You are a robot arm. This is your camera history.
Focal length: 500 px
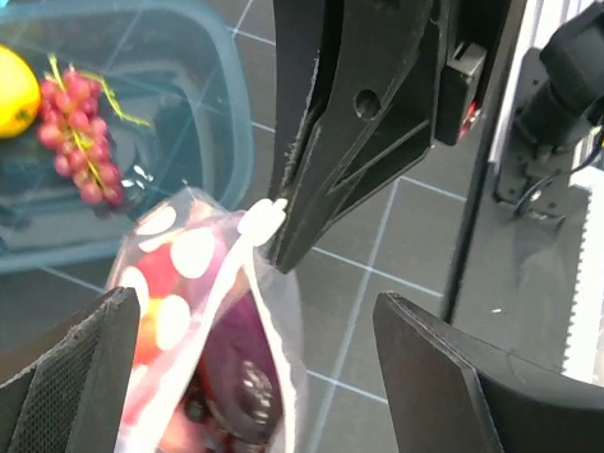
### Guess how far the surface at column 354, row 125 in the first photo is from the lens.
0.157 metres

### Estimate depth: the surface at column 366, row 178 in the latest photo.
0.204 metres

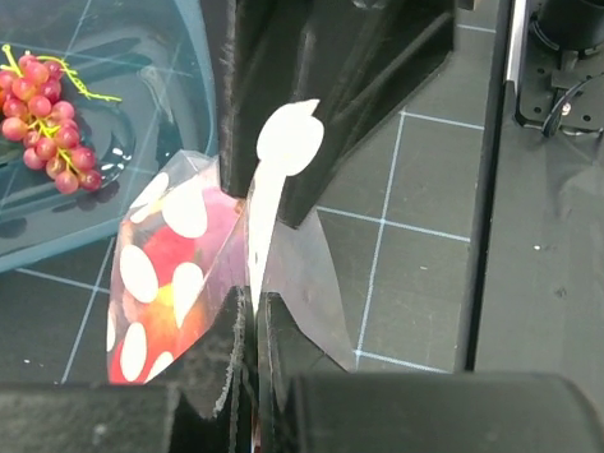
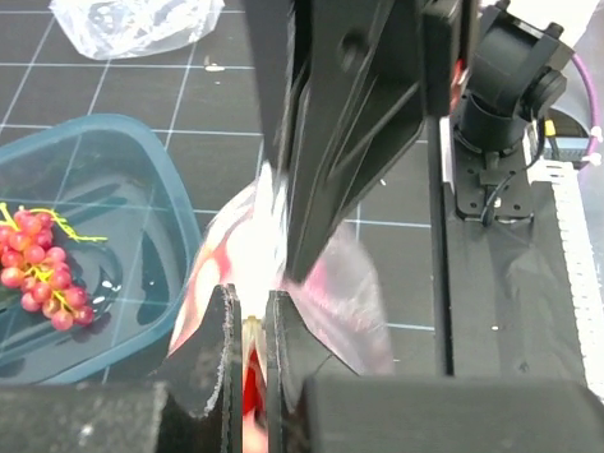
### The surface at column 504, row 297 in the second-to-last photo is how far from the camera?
0.394 metres

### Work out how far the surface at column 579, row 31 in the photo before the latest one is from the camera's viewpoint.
0.429 metres

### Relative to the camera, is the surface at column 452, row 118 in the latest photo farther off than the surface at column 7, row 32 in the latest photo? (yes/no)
no

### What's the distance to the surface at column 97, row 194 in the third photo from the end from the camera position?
0.443 metres

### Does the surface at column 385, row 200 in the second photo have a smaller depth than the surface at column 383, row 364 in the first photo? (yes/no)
no

